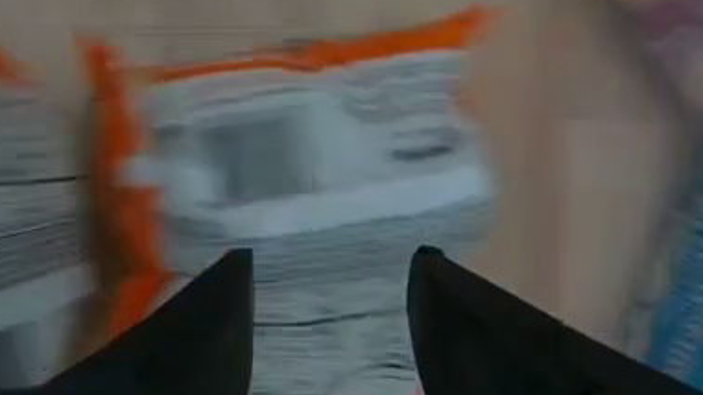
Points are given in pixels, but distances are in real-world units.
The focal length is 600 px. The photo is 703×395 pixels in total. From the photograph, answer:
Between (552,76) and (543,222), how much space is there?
0.054 m

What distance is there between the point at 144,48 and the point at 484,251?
0.446 ft

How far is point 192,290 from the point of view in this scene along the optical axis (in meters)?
0.085

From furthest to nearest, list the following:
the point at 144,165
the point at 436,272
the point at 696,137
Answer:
the point at 696,137, the point at 144,165, the point at 436,272

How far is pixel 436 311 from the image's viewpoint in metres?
0.093

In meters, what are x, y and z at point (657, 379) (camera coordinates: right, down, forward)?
(0.032, 0.019, 0.066)

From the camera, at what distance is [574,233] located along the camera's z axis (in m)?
0.234

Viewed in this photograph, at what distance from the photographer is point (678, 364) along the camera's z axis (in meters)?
0.228

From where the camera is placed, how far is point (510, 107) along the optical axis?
0.221 meters

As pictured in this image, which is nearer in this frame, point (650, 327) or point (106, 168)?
point (106, 168)

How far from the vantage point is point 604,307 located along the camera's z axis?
242 mm

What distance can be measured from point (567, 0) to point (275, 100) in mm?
124

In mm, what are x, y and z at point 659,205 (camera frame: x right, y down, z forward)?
(120, 3, 247)

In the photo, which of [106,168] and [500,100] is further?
[500,100]

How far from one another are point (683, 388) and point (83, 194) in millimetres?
156

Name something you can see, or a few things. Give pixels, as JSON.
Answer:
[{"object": "orange packet", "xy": [310, 181]}]

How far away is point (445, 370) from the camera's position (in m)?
0.090

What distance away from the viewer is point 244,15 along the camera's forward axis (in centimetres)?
18.5
